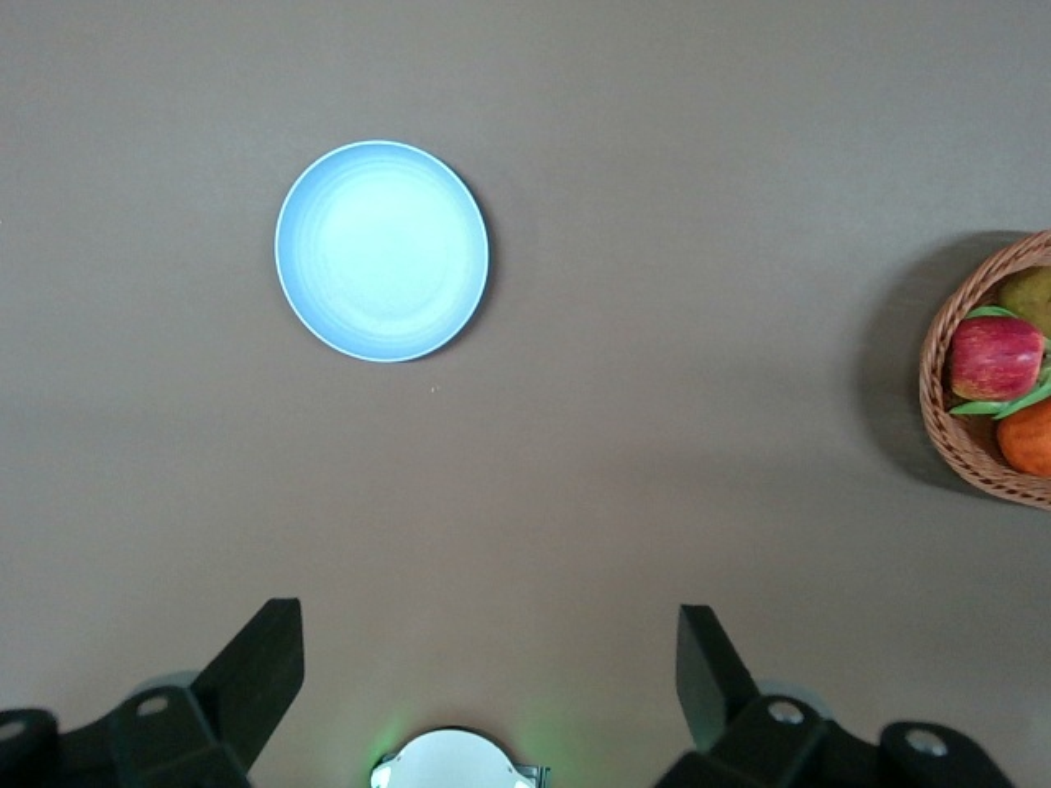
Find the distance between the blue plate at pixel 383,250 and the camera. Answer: 59.7 centimeters.
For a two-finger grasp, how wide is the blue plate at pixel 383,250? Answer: 20.1 centimeters.
